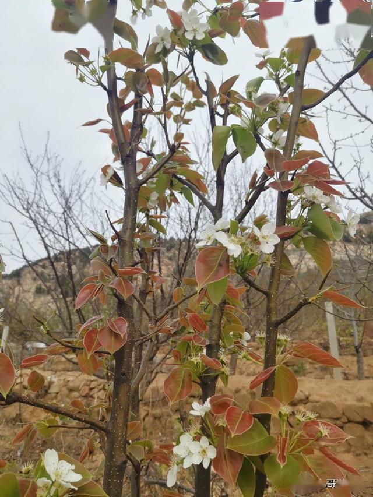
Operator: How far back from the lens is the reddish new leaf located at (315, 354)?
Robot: 71.4 cm
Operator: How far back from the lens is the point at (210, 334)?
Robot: 88.2 cm
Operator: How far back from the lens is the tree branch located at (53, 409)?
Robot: 68.3 cm
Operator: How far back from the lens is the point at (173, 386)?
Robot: 81.2 cm
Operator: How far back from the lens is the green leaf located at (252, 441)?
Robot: 66.4 cm
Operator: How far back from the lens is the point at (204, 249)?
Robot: 71.1 cm
